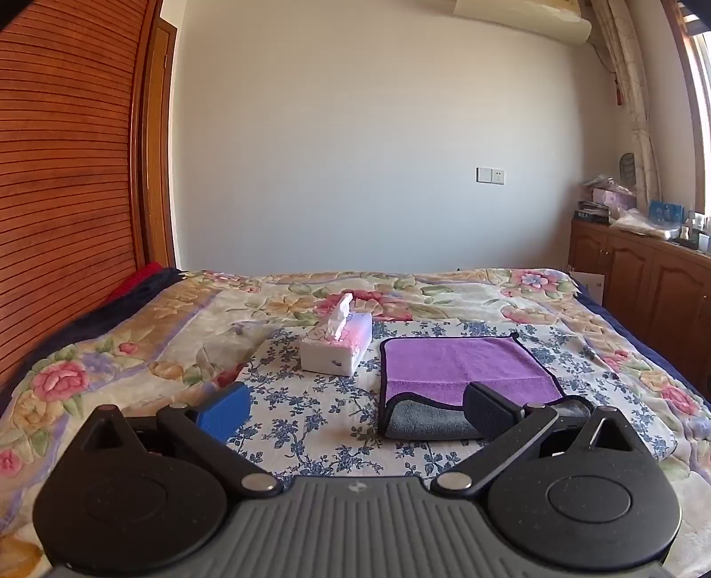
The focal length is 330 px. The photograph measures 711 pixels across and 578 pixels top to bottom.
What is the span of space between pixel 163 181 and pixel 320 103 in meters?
1.044

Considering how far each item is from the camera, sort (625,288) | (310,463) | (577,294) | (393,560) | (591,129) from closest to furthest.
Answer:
1. (393,560)
2. (310,463)
3. (577,294)
4. (625,288)
5. (591,129)

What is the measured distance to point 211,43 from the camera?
1.414 meters

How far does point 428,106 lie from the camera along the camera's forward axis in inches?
61.46

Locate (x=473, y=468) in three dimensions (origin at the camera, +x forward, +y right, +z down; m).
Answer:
(0.064, 0.025, 0.035)

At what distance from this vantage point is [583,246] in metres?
1.617

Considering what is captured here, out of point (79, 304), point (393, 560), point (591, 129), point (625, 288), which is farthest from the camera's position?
point (591, 129)

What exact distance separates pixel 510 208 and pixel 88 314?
1.995 meters

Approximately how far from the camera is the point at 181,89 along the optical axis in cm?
152.3

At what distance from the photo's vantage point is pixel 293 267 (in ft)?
6.276

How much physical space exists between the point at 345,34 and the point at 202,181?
122.2 centimetres

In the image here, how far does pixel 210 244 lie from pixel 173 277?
1.030 m

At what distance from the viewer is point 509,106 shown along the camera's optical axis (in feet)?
4.979

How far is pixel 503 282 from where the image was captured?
41.65 inches

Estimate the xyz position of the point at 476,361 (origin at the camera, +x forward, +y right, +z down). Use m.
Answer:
(0.556, 0.208, 0.094)

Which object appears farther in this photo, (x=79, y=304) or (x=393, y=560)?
(x=79, y=304)

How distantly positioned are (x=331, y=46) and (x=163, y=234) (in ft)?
4.874

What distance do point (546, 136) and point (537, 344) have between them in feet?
5.349

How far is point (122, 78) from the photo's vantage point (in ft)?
2.025

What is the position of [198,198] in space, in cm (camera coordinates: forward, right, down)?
(177.7, -97.9, -66.6)

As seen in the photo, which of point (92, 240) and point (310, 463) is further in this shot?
point (92, 240)

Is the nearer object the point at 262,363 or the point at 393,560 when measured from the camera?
the point at 393,560

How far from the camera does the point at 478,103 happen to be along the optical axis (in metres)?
1.532
